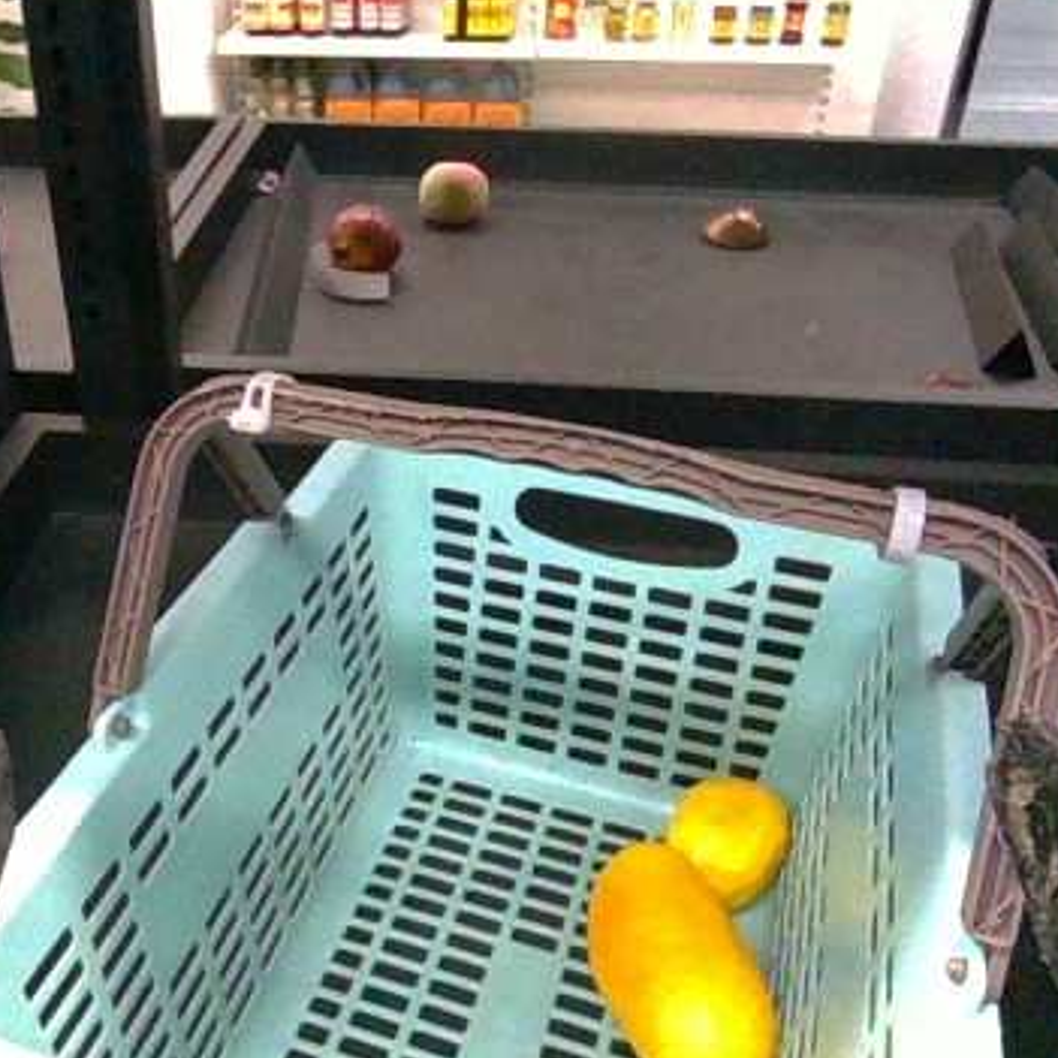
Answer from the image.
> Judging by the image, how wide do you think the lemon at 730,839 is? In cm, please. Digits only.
5.6
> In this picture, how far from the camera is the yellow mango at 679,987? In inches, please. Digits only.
19.5
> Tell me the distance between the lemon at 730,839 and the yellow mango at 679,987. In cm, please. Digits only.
9.3
